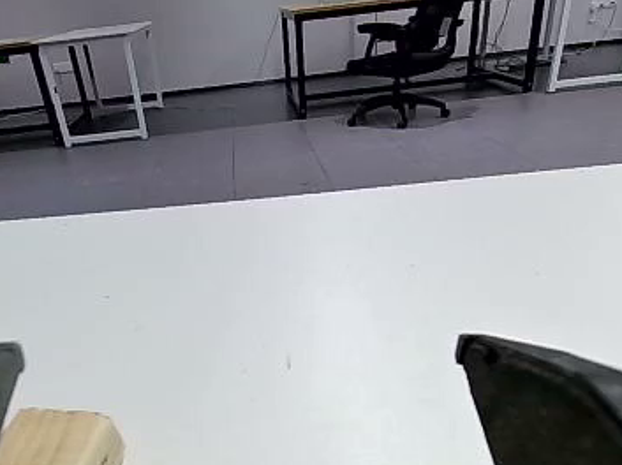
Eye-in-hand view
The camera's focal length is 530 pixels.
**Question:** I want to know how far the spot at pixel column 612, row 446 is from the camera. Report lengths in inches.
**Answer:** ~2.4 inches.

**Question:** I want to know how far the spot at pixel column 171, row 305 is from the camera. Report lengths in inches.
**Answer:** ~11.6 inches.

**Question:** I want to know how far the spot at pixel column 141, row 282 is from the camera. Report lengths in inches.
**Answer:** ~12.6 inches.

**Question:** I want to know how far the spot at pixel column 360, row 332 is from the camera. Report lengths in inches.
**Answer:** ~10.4 inches.

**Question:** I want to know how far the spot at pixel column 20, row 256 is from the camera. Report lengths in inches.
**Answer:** ~14.2 inches.

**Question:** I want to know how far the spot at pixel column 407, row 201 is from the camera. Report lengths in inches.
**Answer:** ~16.0 inches.

